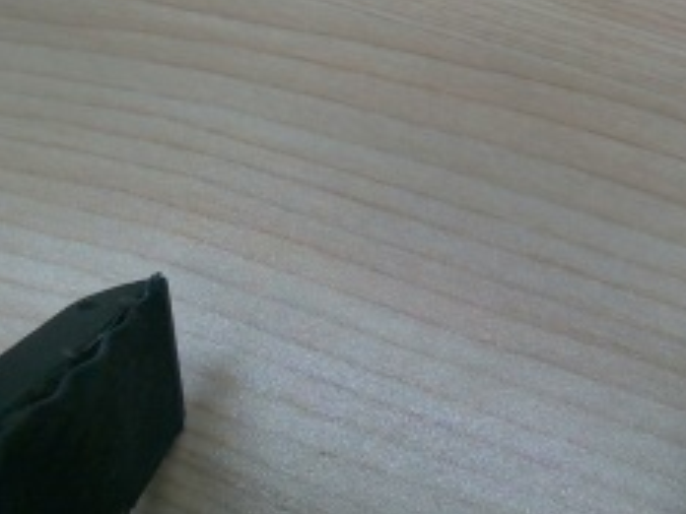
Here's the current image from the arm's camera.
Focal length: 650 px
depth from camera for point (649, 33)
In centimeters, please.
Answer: Maybe 12.4 cm.
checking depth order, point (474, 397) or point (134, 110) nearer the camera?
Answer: Point (474, 397) sits closer.
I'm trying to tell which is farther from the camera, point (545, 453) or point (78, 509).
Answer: point (545, 453)
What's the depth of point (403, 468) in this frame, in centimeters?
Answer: Roughly 9.4 cm from the viewpoint.
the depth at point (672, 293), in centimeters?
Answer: It's roughly 9.9 cm from the lens.
